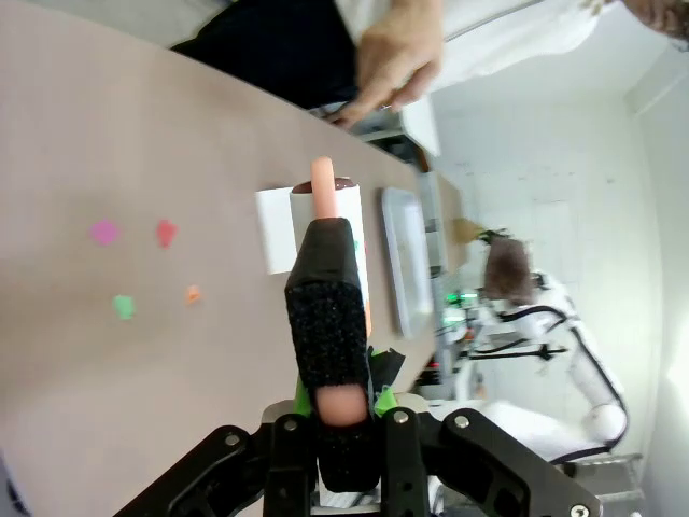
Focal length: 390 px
<question>Which is the closer of the two, the spot at pixel 384,133 or the spot at pixel 546,180? Return JSON.</question>
<answer>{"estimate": "spot at pixel 384,133"}</answer>
<question>Estimate how far the spot at pixel 384,133 lies from the spot at pixel 451,394 in the physical scene. Measure in m. Return JSON.</question>
<answer>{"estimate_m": 1.60}</answer>
<question>Distance of the spot at pixel 455,421 from the lens? Measure in m. Return JSON.</question>
<answer>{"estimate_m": 0.10}</answer>
<question>So which is further, the spot at pixel 451,394 or the spot at pixel 385,165? Return JSON.</question>
<answer>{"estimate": "spot at pixel 451,394"}</answer>
<question>How far would I have to move to get from the spot at pixel 385,165 to the spot at pixel 455,421 in a straight line? Measure in m. Return JSON.</question>
<answer>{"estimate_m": 0.91}</answer>
<question>What is the direct line distance between the spot at pixel 528,373 and the spot at pixel 546,180? Measure in m. Return JSON.</question>
<answer>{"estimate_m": 2.00}</answer>
